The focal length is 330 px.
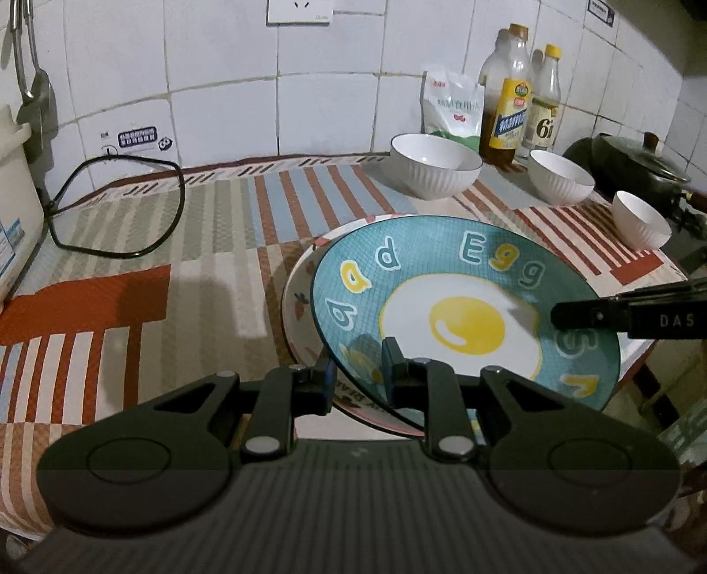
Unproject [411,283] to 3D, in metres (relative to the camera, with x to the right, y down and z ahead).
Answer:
(0.037, 0.007, 0.225)

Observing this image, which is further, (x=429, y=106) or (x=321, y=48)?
(x=429, y=106)

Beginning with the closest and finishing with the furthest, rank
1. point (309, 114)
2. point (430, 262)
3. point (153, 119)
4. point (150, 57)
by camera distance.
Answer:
point (430, 262)
point (150, 57)
point (153, 119)
point (309, 114)

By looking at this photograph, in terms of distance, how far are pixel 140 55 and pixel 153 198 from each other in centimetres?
19.9

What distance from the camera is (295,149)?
46.9 centimetres

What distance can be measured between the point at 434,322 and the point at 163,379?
0.635 ft

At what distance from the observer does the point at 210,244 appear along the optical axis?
0.311m

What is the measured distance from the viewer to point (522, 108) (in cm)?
46.5

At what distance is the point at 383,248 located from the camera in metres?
0.229

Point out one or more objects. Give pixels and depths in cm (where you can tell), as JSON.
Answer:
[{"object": "white rabbit plate", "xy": [301, 292]}, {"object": "salt bag", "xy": [453, 106], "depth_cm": 46.9}, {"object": "large bowl", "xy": [435, 166]}, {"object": "black lidded pot", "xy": [636, 164]}, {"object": "teal fried-egg plate", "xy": [464, 309], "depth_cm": 20.7}, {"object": "small bowl", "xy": [641, 219]}]

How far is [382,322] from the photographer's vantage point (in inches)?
7.58

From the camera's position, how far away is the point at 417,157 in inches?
16.71

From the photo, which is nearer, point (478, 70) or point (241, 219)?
point (241, 219)

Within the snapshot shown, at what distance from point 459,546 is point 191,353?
0.233m

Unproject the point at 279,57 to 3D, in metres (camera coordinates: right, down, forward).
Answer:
(-0.103, -0.287, 0.365)

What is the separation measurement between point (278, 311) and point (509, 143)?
0.485 metres

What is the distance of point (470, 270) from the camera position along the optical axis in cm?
23.8

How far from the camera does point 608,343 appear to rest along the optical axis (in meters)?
0.157
